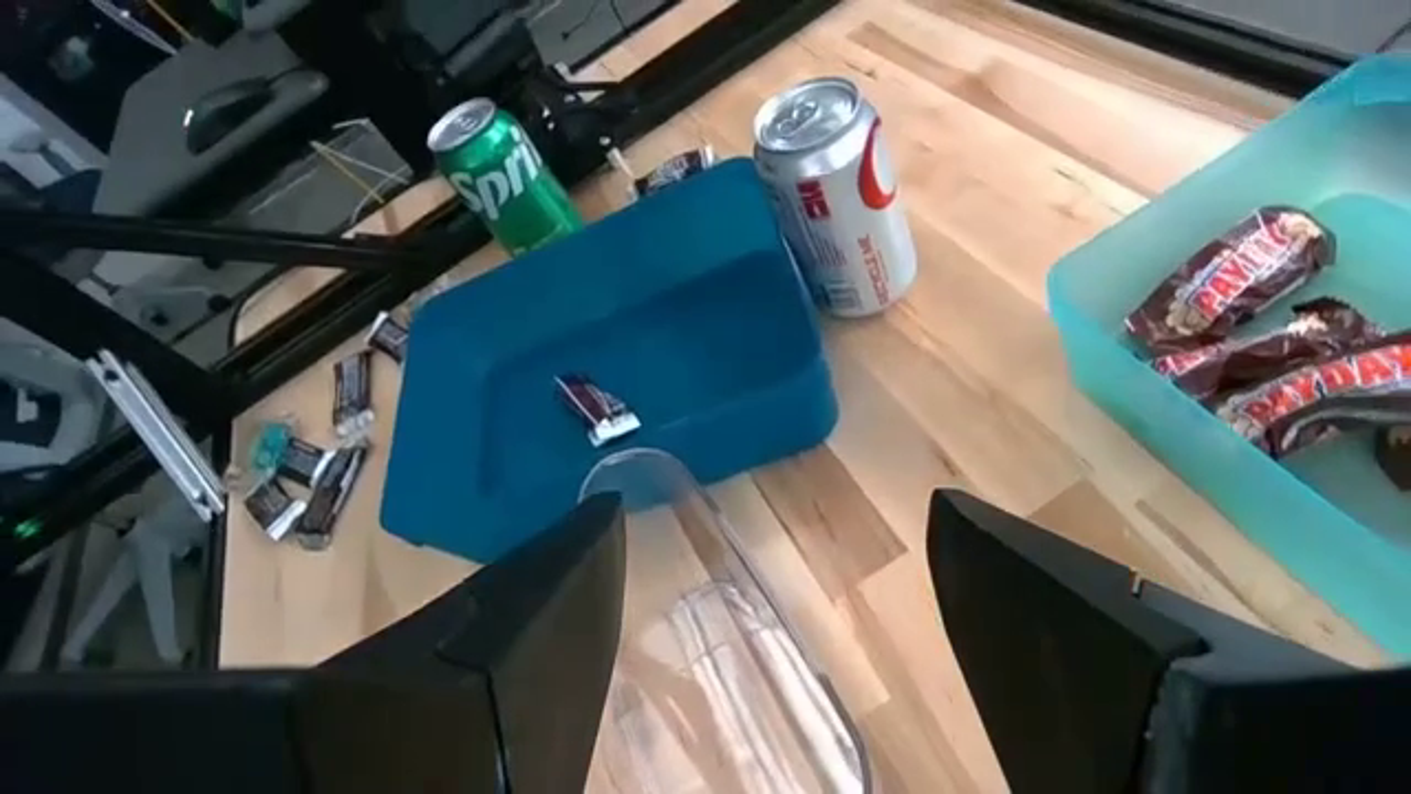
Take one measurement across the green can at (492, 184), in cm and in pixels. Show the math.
Actual size ≈ 6.3 cm
Endpoints: (465, 203), (538, 154)
Apparent size = sqrt((538 - 465)^2 + (203 - 154)^2) = 88 px
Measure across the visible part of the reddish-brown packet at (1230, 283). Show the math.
Actual size ≈ 3.6 cm
Endpoints: (1204, 245), (1252, 315)
Apparent size = sqrt((1252 - 1204)^2 + (315 - 245)^2) = 85 px
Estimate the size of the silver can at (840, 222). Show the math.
Actual size ≈ 12.6 cm
Endpoints: (802, 85), (867, 314)
Apparent size = sqrt((867 - 802)^2 + (314 - 85)^2) = 238 px
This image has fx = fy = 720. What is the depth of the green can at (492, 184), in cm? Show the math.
Depth = focal length * actual size / apparent size = 720 * 6.3 / 88 = 51.5 cm
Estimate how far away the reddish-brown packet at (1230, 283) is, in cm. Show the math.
Depth = focal length * actual size / apparent size = 720 * 3.6 / 85 = 30.5 cm
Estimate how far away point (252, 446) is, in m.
0.571
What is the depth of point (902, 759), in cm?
28.4
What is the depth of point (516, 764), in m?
0.064
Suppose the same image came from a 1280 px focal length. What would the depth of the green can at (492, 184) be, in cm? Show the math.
Depth = focal length * actual size / apparent size = 1280 * 6.3 / 88 = 91.6 cm
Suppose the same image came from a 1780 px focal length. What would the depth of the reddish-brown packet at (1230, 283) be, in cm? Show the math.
Depth = focal length * actual size / apparent size = 1780 * 3.6 / 85 = 75.4 cm
